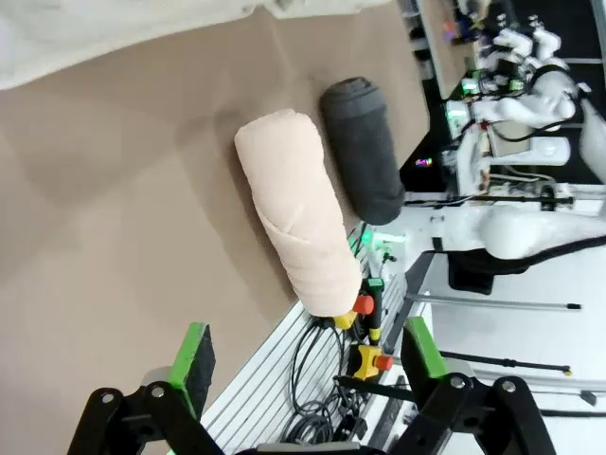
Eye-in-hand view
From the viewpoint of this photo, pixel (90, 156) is 8 inches away.
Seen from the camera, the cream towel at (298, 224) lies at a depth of 12 inches.
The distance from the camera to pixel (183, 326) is 11 inches.
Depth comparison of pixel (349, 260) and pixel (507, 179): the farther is pixel (507, 179).
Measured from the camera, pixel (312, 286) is 14 inches away.
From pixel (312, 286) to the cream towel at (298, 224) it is 3 inches.
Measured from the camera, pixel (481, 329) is 101 inches away.
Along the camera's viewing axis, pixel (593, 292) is 88 inches out.
